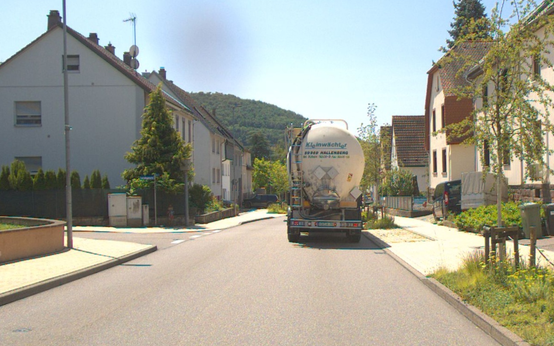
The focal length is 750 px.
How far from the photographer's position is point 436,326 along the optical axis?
8.91m

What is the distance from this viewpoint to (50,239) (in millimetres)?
19038

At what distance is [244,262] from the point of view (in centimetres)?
1789

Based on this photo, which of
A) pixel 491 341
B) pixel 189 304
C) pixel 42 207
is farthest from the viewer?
pixel 42 207

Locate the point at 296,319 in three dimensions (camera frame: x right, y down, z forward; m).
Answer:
(0.25, 1.79, 9.56)

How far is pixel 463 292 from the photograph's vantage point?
10.9 m

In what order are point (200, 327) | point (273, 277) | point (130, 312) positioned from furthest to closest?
point (273, 277)
point (130, 312)
point (200, 327)

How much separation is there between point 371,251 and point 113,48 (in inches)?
1360

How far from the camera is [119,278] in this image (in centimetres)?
1477

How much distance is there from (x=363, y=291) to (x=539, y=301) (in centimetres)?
357

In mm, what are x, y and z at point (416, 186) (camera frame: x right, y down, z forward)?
(13203, 1258, 70306)

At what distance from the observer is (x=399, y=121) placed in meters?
78.8

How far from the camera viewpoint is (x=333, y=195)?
23264mm

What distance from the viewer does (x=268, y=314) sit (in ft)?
32.8

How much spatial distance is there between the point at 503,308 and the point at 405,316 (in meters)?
1.28

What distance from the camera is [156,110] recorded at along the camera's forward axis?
128 feet

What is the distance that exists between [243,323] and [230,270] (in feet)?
22.5

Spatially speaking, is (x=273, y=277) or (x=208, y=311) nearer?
(x=208, y=311)

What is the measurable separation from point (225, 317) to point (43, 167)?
3579cm

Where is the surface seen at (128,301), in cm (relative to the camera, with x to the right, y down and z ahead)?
(-222, 185, 1140)

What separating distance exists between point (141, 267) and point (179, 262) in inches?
49.2

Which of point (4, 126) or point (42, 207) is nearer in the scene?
point (42, 207)

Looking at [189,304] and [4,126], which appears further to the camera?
[4,126]
